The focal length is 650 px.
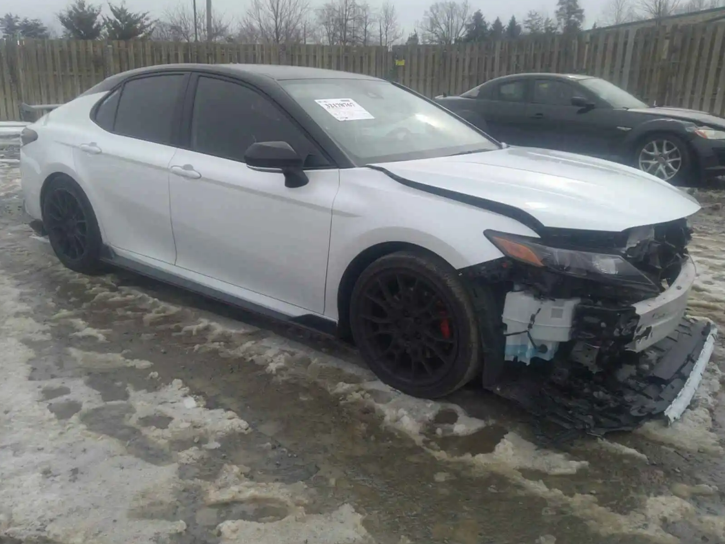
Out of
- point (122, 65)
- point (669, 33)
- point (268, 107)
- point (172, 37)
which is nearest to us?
point (268, 107)

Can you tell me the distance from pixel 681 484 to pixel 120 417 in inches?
97.3

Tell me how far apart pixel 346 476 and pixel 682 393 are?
163 centimetres

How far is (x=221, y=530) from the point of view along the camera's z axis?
2.33m

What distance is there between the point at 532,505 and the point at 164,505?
1412 millimetres

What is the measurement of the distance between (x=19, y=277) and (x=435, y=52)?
14.1m

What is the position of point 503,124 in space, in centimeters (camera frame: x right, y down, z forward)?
(216, -226, 1003)

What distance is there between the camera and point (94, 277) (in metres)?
5.01

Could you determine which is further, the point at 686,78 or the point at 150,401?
the point at 686,78

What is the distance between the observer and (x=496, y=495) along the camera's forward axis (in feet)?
8.46

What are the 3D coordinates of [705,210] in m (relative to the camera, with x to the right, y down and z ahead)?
(3.86, -0.69, 7.44)

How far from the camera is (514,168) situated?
345cm

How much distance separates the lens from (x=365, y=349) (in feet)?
11.0

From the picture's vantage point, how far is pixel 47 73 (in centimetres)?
1679

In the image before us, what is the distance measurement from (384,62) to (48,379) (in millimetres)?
15622

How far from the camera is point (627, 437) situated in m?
3.00

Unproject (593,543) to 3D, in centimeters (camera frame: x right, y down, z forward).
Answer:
(82, 96, 234)

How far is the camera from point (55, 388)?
3285 millimetres

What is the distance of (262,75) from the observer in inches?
153

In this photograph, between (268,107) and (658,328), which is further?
(268,107)

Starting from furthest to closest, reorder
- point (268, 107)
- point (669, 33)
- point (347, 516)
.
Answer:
point (669, 33) > point (268, 107) > point (347, 516)

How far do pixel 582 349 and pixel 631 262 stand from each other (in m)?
0.46

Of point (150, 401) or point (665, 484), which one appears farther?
point (150, 401)
